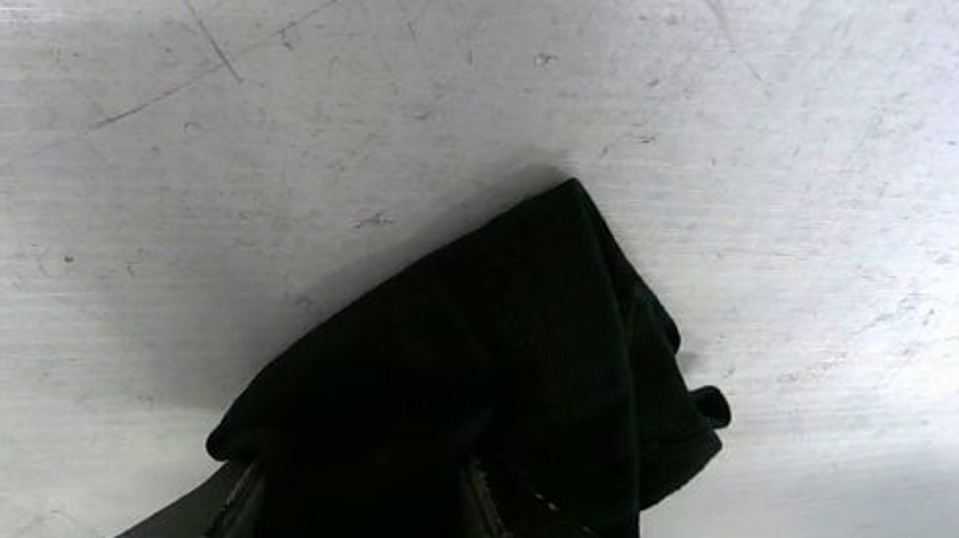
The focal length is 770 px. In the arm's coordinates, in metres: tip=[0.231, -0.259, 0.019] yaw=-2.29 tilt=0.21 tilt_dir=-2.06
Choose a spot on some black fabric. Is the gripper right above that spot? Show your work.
Black fabric: at (521, 347)
Going straight down, the gripper lands at: (377, 435)
Gap right in the picture ≈ 0.025 m
Gap up in the picture ≈ 0.025 m
Picture right, in the arm's axes = (cos(yaw), sin(yaw)) = (cos(-2.29), sin(-2.29)) = (-0.659, -0.752)
Picture up, in the arm's axes = (-sin(yaw), cos(yaw)) = (0.752, -0.659)
Move = gap right × picture right + gap up × picture up = 0.025 × (-0.659, -0.752) + 0.025 × (0.752, -0.659) = (0.002, -0.035) m
Target = tip + move = (0.231, -0.259) + (0.002, -0.035) = (0.233, -0.294) m
Distance to move = √(0.002² + (-0.035)²) = 0.035 m
Lined up (within 0.02 m)? 0.035 ≥ 0.02, so no
